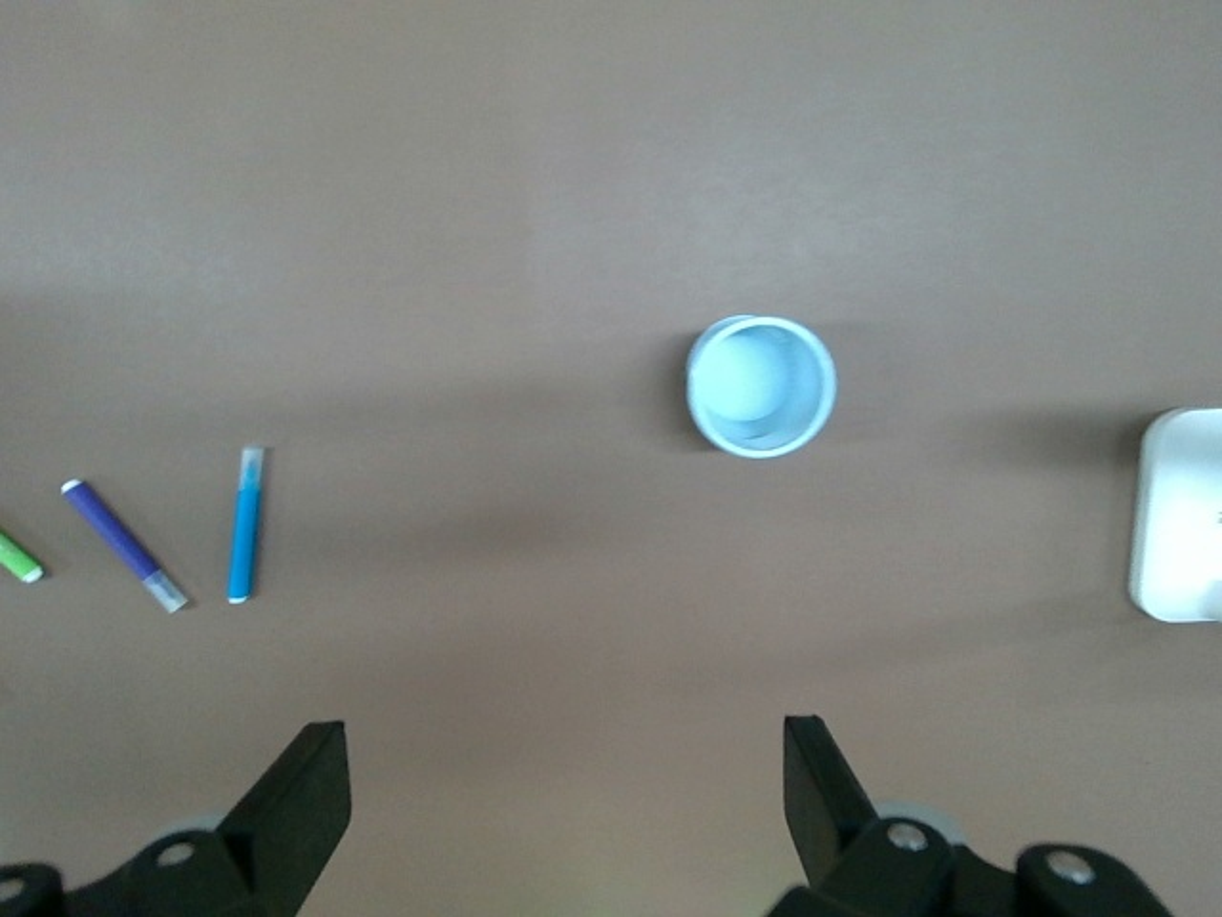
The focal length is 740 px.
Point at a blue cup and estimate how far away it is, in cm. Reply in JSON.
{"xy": [760, 373], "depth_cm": 55.1}
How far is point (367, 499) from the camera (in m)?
0.592
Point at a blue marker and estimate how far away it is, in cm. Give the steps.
Position in the image: (79, 491)
Edge pixels: (68, 481), (180, 607)
Apparent size = √((180 - 68)² + (607 - 481)²) = 169 px
Real size ≈ 13.2 cm
Depth = focal length · real size / apparent size = 740 · 13.2 / 169 = 57.8 cm
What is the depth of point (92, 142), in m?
0.538
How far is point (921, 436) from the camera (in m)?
0.568
